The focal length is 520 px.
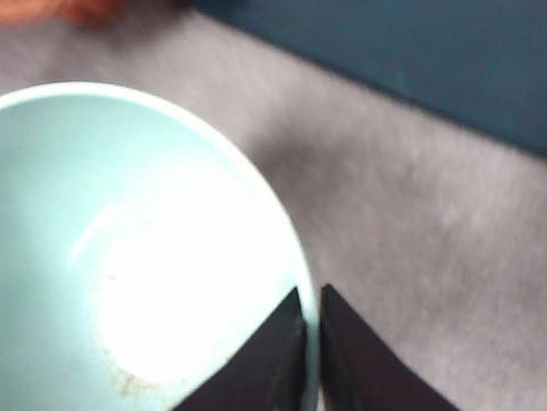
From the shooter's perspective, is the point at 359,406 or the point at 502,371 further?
the point at 502,371

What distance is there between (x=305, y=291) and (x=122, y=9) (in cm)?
22.0

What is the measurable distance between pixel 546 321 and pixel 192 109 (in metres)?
0.176

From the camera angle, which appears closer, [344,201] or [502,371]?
[502,371]

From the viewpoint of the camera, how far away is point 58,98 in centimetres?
11.9

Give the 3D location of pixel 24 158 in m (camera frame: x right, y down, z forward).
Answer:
(-0.063, -0.012, 0.138)

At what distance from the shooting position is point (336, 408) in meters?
0.099

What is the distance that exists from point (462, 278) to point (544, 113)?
75mm

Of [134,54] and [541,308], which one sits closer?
[541,308]

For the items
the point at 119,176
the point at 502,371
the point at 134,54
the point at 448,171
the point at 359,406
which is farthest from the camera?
the point at 134,54

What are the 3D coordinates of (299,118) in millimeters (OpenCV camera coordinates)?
(12, -40, 234)

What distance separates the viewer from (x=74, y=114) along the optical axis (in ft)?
0.414

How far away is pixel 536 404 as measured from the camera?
0.610ft

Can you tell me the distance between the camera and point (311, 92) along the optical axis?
0.772 ft

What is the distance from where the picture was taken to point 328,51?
0.766 feet

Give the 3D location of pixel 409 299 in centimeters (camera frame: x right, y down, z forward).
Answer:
(5.4, 3.7, 20.5)

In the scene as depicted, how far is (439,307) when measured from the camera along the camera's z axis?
0.661ft

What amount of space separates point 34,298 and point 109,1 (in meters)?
0.157

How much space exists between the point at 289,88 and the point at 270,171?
0.134ft

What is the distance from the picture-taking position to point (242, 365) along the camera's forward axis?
8.8 centimetres

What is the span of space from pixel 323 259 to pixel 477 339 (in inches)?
2.61

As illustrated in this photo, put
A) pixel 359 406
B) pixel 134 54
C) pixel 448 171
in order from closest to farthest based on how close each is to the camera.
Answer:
pixel 359 406, pixel 448 171, pixel 134 54

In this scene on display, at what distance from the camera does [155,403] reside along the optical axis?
0.512 feet
